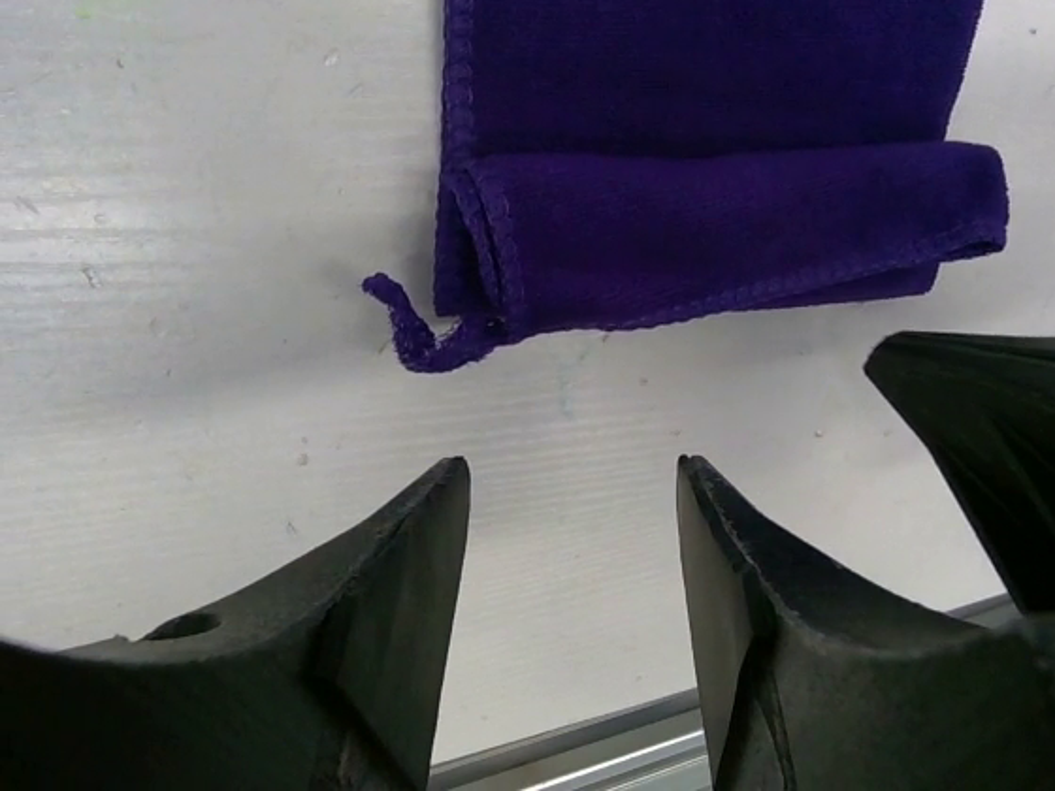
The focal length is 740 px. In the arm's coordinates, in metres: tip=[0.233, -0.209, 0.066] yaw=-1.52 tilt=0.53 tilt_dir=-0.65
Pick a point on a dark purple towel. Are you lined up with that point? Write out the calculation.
Dark purple towel: pixel (701, 80)
Where the gripper would land: (507, 349)
Gap right in the picture ≈ 0.050 m
Gap up in the picture ≈ 0.067 m
Picture right, in the arm's axes = (cos(yaw), sin(yaw)) = (cos(-1.52), sin(-1.52)) = (0.051, -0.999)
Picture up, in the arm's axes = (-sin(yaw), cos(yaw)) = (0.999, 0.051)
Move = gap right × picture right + gap up × picture up = 0.050 × (0.051, -0.999) + 0.067 × (0.999, 0.051) = (0.069, -0.047) m
Target = tip + move = (0.233, -0.209) + (0.069, -0.047) = (0.302, -0.256) m
Length of the move = √(0.069² + (-0.047)²) = 0.083 m
Lined up (within 0.02 m)? 0.083 ≥ 0.02, so no
